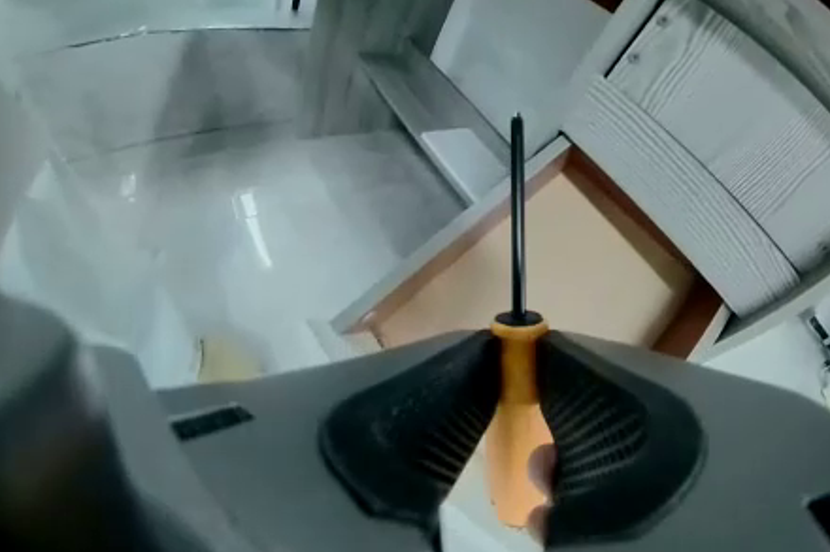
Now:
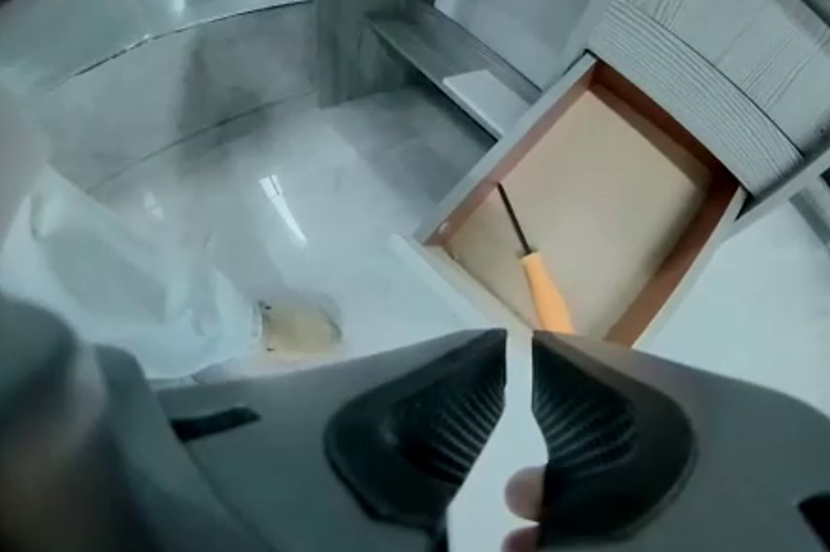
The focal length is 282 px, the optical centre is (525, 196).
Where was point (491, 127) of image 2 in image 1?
[463, 191]
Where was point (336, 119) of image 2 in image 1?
[313, 152]
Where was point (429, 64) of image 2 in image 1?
[411, 116]
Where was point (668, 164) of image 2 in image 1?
[644, 265]
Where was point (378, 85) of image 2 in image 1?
[362, 125]
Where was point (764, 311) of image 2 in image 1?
hidden
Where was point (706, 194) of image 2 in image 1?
[685, 302]
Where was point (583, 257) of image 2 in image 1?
hidden
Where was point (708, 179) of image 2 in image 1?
[688, 286]
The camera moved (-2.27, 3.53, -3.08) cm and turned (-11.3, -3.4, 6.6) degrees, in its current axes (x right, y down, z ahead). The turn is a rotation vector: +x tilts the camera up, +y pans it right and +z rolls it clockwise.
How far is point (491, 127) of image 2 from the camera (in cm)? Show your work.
In image 1: (463, 191)
Lens distortion: small
With the camera's turn undone = (463, 191) rotated by (11.3, 3.4, -6.6) degrees = (476, 141)
Parallax in x = 476 - 491 = -15 px
Pixels from centre = 476 - 525 = -49 px
Depth = (focal length * move right - pixels from centre * move ahead) / parallax = (282 * (-2.27) - (-49) * (-3.08)) / (-15) = (-640.14 - 150.92) / (-15) = -791.06 / (-15) = 52.7 cm
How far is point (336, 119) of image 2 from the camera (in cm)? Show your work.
In image 1: (313, 152)
Lens distortion: too large to triangulate
Depth ≈ 72.7 cm
